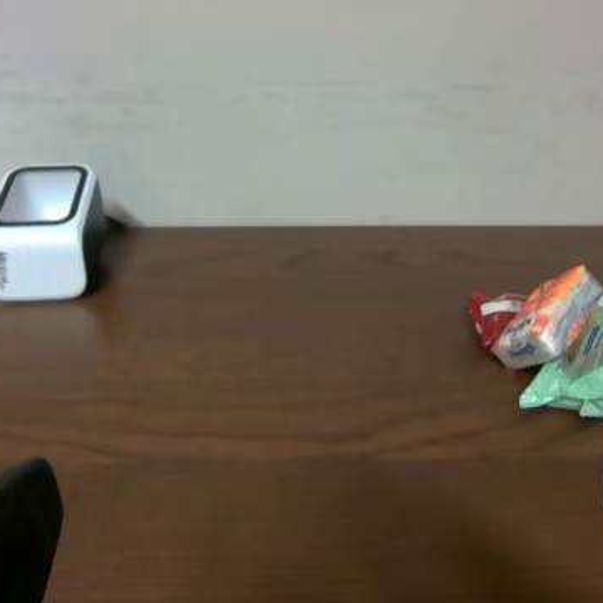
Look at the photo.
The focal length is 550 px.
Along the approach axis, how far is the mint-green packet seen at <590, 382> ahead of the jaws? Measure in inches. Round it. Around 8 in to go.
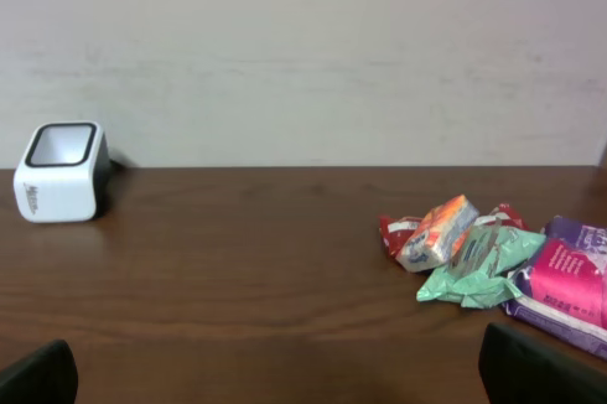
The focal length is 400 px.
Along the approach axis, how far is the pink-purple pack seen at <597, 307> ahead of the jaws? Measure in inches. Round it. Around 7 in to go.
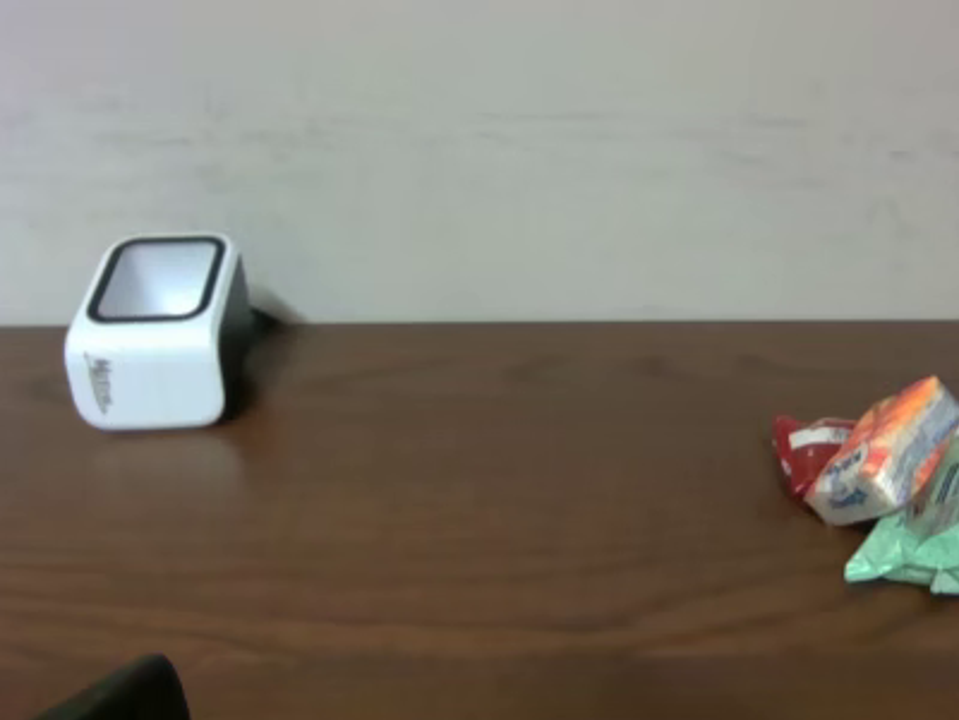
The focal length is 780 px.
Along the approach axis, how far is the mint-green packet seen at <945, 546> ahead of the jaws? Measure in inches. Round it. Around 8 in to go.
